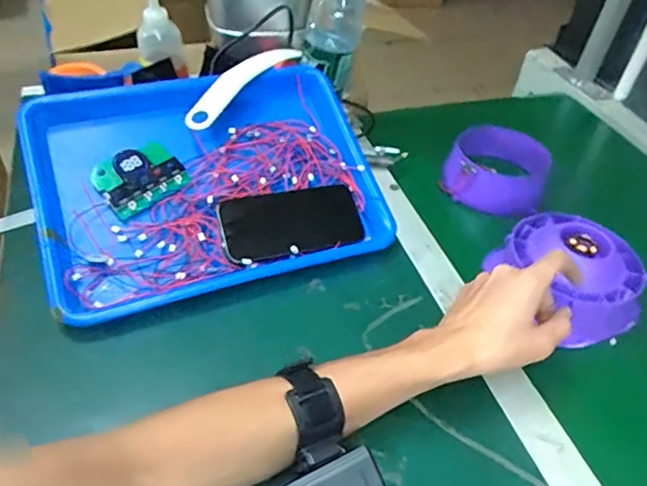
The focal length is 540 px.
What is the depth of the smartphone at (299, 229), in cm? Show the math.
Opposite edges: (222, 235), (358, 212)
Real size parallel to the image plane ≈ 14.1 cm
Size in the image = sqrt((358 - 222)^2 + (235 - 212)^2) = 138 px
Depth = focal length * real size / size in the image = 540 * 14.1 / 138 = 55.2 cm
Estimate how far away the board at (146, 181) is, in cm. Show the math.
Opposite edges: (103, 198), (174, 156)
Real size parallel to the image plane ≈ 8.4 cm
Size in the image = sqrt((174 - 103)^2 + (198 - 156)^2) = 82 px
Depth = focal length * real size / size in the image = 540 * 8.4 / 82 = 55.3 cm
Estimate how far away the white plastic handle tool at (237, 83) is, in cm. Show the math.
Opposite edges: (187, 127), (291, 48)
Real size parallel to the image plane ≈ 14.9 cm
Size in the image = sqrt((291 - 187)^2 + (127 - 48)^2) = 131 px
Depth = focal length * real size / size in the image = 540 * 14.9 / 131 = 61.4 cm
